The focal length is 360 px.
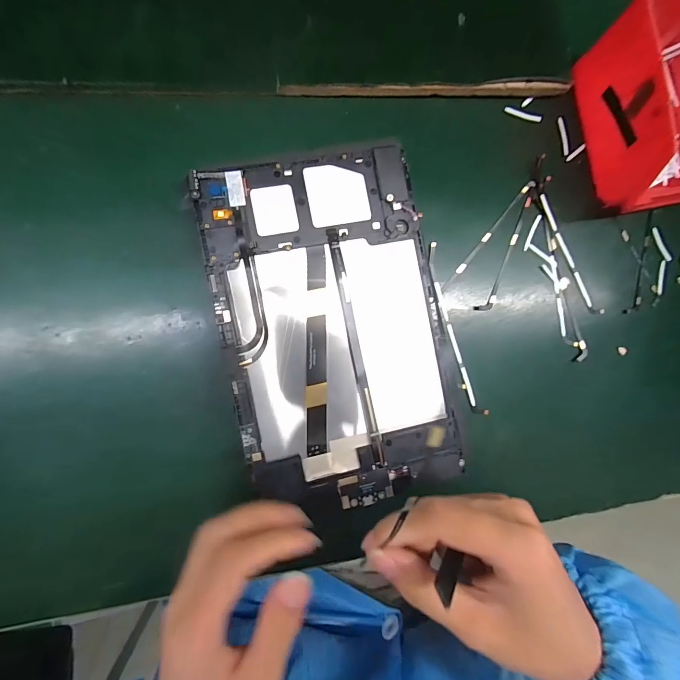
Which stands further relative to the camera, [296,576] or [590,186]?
[590,186]

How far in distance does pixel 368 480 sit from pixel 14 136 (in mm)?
336

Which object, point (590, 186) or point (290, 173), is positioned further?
point (590, 186)

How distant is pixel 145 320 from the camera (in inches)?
10.72

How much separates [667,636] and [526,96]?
0.365m

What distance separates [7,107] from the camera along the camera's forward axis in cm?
23.6

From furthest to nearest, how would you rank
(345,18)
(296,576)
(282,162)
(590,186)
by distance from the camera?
(590,186) → (345,18) → (282,162) → (296,576)

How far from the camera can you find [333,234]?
9.58 inches

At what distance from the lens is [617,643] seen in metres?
0.173

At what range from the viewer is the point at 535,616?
0.154 meters

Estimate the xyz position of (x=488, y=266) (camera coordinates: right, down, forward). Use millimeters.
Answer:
(121, -61, 291)

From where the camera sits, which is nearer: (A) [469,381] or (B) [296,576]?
(B) [296,576]

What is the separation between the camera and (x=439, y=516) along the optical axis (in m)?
0.165

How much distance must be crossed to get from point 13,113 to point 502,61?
35.4 centimetres

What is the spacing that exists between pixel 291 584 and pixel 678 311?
0.393 m

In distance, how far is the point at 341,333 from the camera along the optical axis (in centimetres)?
24.8

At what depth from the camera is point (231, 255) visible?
234mm

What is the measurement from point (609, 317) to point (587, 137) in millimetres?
156

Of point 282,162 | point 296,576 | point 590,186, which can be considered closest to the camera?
point 296,576

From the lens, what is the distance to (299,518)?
0.658ft

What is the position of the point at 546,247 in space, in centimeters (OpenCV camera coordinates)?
(17.4, -7.8, 30.0)

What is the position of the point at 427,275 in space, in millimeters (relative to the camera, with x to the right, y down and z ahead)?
(63, -47, 258)

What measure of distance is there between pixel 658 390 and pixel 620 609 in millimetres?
218
